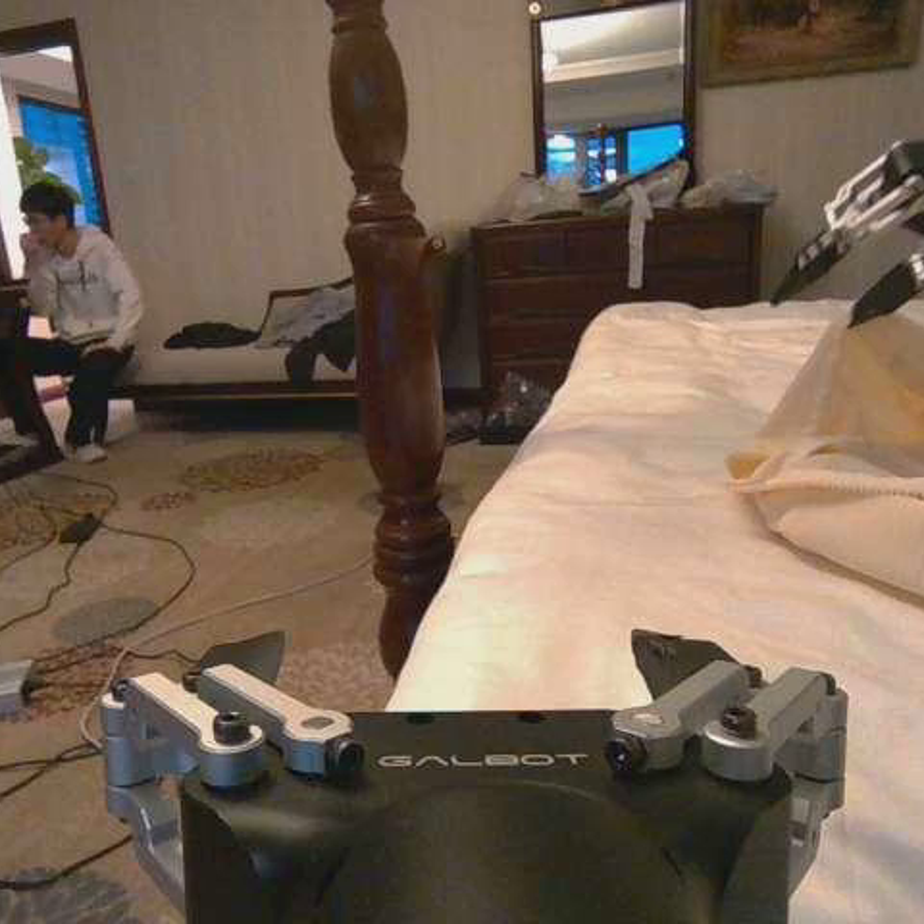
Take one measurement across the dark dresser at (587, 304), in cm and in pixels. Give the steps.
True size ≈ 114.2 cm
Edge pixels: (480, 313), (756, 290)
Apparent size = √((756 − 480)² + (313 − 290)²) = 277 px
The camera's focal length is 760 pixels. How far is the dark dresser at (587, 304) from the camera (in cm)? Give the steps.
Distance from the camera = focal length × true size ÷ apparent size = 760 × 114.2 ÷ 277 = 313.3 cm
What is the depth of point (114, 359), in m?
3.417
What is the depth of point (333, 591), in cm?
192.4
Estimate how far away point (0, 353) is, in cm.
341.9
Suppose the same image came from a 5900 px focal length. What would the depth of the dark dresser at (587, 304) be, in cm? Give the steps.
Distance from the camera = focal length × true size ÷ apparent size = 5900 × 114.2 ÷ 277 = 2432.4 cm
